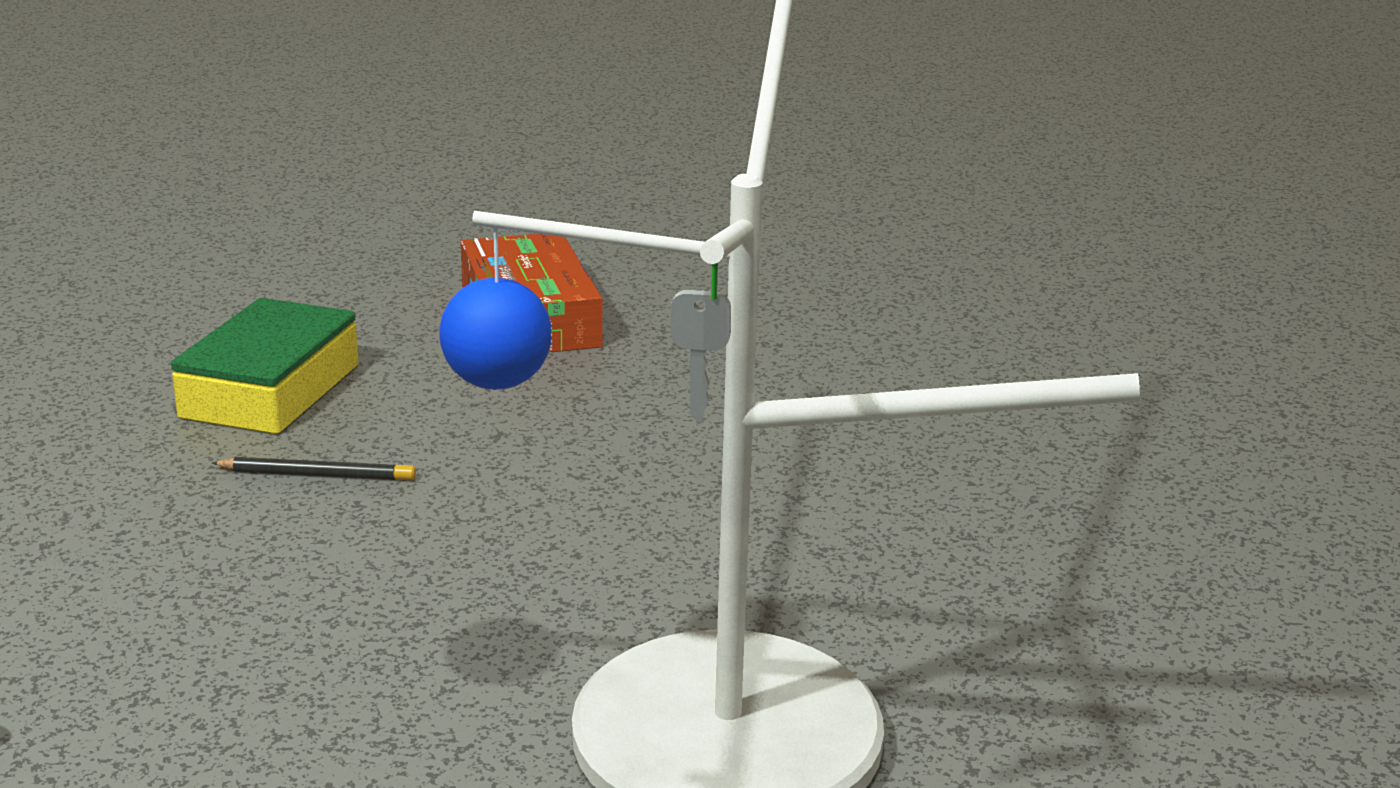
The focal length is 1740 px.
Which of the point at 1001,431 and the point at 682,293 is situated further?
the point at 1001,431

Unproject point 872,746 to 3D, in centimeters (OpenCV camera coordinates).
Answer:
(7.0, 14.3, 70.9)

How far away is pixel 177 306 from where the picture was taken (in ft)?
3.724

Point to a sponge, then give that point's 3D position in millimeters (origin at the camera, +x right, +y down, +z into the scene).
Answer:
[265,365], at (-242, -16, 972)

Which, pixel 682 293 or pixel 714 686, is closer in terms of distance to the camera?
pixel 682 293

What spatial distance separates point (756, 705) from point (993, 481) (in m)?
0.265

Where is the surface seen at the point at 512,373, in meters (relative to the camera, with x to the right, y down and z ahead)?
(-0.070, -0.008, 0.654)

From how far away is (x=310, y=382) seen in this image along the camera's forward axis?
100.0 cm

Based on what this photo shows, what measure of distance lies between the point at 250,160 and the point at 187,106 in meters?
0.171

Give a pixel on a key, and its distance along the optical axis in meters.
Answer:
(699, 337), 0.561 meters

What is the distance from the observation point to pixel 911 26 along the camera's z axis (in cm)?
185.8

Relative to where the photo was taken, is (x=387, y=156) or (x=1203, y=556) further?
(x=387, y=156)

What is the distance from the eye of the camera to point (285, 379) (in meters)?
0.972

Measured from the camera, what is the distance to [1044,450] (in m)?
0.978

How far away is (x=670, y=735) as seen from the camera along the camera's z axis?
0.712m

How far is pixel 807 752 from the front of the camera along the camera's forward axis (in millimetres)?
704

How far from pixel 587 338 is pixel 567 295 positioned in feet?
0.098

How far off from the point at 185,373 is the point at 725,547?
0.420 m

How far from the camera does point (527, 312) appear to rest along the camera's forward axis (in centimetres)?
65.2
